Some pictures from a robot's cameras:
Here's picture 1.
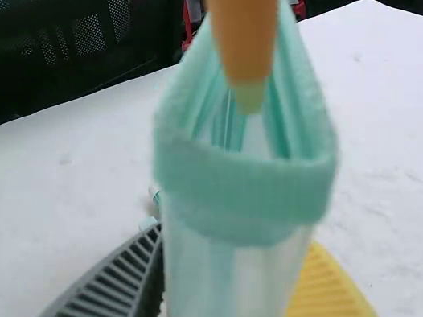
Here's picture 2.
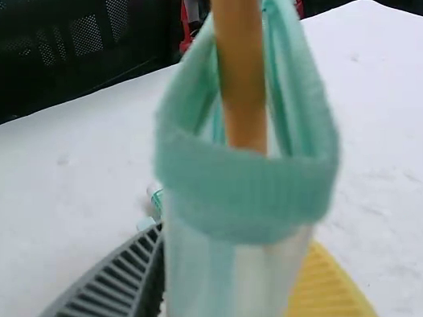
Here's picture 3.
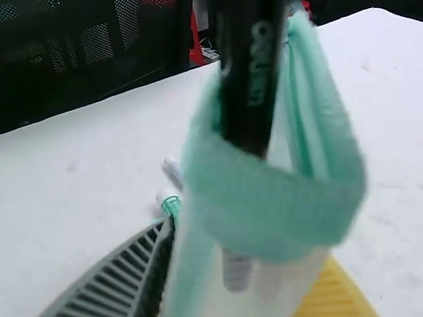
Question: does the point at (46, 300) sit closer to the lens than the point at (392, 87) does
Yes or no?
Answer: yes

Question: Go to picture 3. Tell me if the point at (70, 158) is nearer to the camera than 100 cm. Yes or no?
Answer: yes

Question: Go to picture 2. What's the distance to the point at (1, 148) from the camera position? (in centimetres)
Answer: 40.9 cm

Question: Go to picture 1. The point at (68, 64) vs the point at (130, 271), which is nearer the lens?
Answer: the point at (130, 271)

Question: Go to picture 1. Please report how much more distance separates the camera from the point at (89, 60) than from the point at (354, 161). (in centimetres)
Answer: 26.5 cm

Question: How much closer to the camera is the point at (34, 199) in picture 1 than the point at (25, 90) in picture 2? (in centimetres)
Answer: 25.0 cm

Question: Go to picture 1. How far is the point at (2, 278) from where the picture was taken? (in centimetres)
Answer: 28.6 cm

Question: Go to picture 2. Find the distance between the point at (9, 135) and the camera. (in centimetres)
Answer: 42.6 cm

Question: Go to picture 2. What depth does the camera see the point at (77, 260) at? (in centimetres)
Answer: 29.5 cm

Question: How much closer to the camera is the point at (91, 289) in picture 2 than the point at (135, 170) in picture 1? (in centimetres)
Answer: 27.8 cm

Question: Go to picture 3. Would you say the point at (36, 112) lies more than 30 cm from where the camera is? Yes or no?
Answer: yes

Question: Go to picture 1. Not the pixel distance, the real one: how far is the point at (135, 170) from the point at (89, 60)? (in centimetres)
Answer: 35.7 cm

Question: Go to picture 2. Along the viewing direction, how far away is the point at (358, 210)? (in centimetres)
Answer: 32.7 cm

